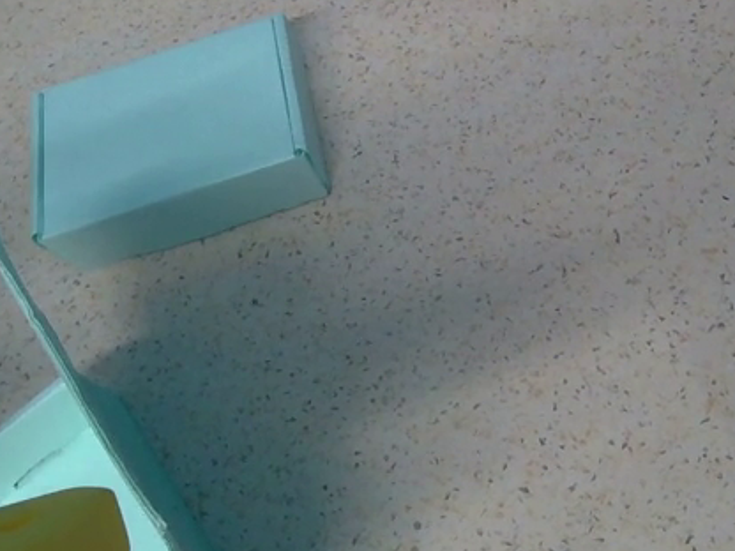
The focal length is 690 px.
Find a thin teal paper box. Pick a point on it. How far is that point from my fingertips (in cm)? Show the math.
Where the fingertips would meet: pixel (466, 523), depth ≈ 9.3 cm
Thin teal paper box: pixel (177, 145), depth ≈ 36.6 cm
Forward = object depth − fingertip depth = 36.6 − 9.3 = 27.3 cm
Right of the fingertips ≈ -14.9 cm
Down from the fingertips ≈ -9.9 cm
Distance = √(forward² + right² + down²) = √(27.3² + (-14.9)² + (-9.9)²) = 32.6 cm
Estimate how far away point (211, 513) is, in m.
0.326
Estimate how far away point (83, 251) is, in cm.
37.5
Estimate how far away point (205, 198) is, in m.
0.361
